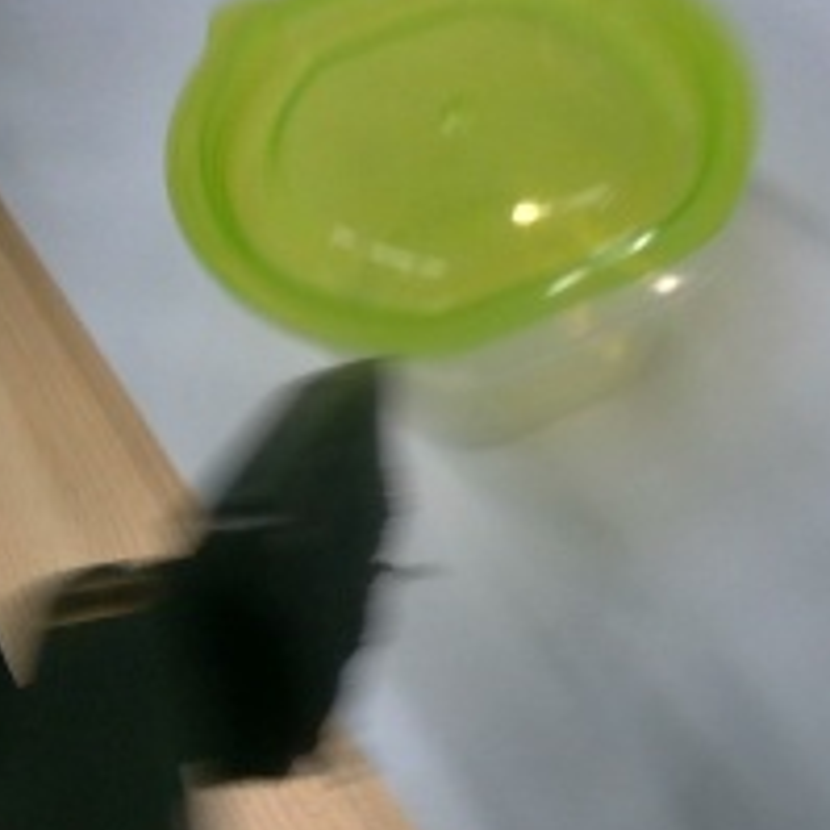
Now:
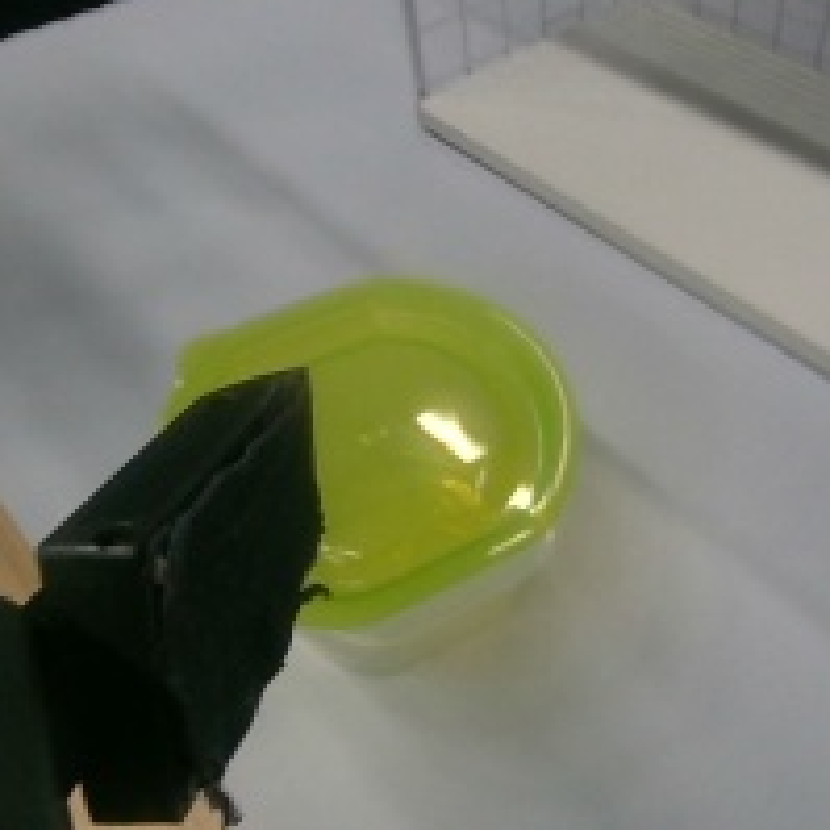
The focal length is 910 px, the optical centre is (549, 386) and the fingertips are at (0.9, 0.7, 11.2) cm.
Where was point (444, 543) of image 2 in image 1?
[547, 265]
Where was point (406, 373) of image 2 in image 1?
[513, 50]
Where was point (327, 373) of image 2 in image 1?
[405, 47]
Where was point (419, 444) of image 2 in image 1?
[523, 141]
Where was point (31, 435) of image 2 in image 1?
[64, 165]
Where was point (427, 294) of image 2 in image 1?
out of view
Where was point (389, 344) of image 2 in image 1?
[493, 12]
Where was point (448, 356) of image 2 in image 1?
[573, 32]
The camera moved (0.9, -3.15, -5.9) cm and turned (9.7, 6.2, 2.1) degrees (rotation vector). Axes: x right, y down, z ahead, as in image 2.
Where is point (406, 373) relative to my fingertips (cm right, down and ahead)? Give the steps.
In image 1: (513, 50)
Lens distortion: small
With the camera's turn undone = (513, 50) rotated by (-9.7, -6.2, -2.1) degrees = (408, 217)
Shift in y = 217 - 373 = -156 px
Pixels from centre = 217 - 386 = -169 px
Depth = (focal length · move down - pixels from centre · move ahead) / shift = (910 · (-3.15) - (-169) · (-5.9)) / (-156) = (-2866.5 - 997.1) / (-156) = -3863.6 / (-156) = 24.8 cm
Right of the camera = (x - centre x) · depth / focal length = (406 - 549) · 24.8 / 910 = -3.9 cm
Down from the camera = (y - centre y) · depth / focal length = (373 - 386) · 24.8 / 910 = -0.4 cm
Offset = (right, down, depth) - fingertips = (-3.9, -0.4, 24.8) - (0.9, 0.7, 11.2) = (-4.8, -1.1, 13.6) cm
Between the fingers? no
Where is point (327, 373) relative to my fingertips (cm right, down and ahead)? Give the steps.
In image 1: (405, 47)
Lens distortion: small
With the camera's turn undone = (405, 47) rotated by (-9.7, -6.2, -2.1) degrees = (302, 215)
Shift in y = 215 - 373 = -158 px
Pixels from centre = 215 - 386 = -171 px
Depth = (focal length · move down - pixels from centre · move ahead) / shift = (910 · (-3.15) - (-171) · (-5.9)) / (-158) = (-2866.5 - 1008.9) / (-158) = -3875.4 / (-158) = 24.5 cm
Right of the camera = (x - centre x) · depth / focal length = (327 - 549) · 24.5 / 910 = -6.0 cm
Down from the camera = (y - centre y) · depth / focal length = (373 - 386) · 24.5 / 910 = -0.3 cm
Offset = (right, down, depth) - fingertips = (-6.0, -0.3, 24.5) - (0.9, 0.7, 11.2) = (-6.9, -1.0, 13.3) cm
Between the fingers? no
